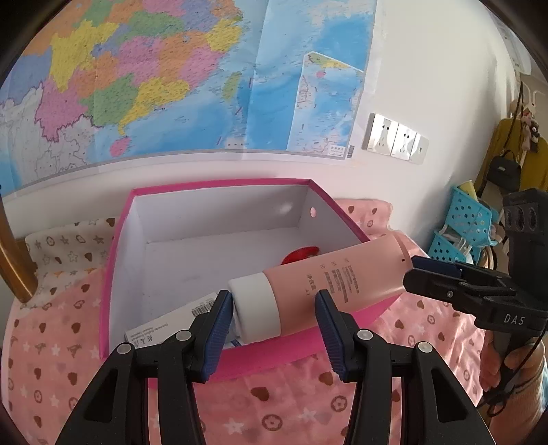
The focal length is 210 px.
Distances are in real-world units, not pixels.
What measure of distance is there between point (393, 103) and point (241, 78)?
0.322 meters

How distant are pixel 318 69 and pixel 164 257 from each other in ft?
1.288

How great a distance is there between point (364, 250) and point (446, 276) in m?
0.069

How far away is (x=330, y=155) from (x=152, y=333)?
396 mm

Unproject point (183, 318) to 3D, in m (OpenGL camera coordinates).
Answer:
(-0.086, -0.073, -0.177)

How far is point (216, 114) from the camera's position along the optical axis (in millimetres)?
260

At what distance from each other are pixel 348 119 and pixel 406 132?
186 mm

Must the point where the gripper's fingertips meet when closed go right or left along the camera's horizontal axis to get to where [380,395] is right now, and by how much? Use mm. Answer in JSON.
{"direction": "right", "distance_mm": 32}

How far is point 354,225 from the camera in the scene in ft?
0.880

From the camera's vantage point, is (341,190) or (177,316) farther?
(341,190)

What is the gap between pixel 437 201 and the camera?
2.044 ft

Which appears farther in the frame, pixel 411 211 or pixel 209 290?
pixel 411 211

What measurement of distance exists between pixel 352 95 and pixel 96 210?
499mm

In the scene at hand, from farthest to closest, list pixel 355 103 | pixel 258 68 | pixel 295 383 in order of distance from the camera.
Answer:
pixel 355 103 → pixel 258 68 → pixel 295 383

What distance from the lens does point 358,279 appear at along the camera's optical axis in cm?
14.0

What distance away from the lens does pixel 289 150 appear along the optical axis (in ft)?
1.116

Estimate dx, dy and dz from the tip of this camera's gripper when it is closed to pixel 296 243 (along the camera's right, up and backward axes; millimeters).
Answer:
(39, 30, -245)

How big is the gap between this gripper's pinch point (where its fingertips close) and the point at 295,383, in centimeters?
14.5

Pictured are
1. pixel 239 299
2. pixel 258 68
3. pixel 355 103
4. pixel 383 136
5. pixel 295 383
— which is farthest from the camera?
pixel 383 136

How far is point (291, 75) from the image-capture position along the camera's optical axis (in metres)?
0.253

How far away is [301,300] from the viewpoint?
0.123 metres

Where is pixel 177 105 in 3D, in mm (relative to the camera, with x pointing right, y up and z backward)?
(-138, 191, -230)

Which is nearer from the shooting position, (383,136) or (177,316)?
(177,316)

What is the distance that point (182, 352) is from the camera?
6.6cm

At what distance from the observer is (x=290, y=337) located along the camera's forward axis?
0.487ft

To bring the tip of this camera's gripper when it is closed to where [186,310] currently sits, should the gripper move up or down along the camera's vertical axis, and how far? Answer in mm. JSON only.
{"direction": "down", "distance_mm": 33}

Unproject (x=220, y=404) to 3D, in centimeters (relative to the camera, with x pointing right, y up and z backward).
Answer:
(-5.7, -17.0, -16.6)
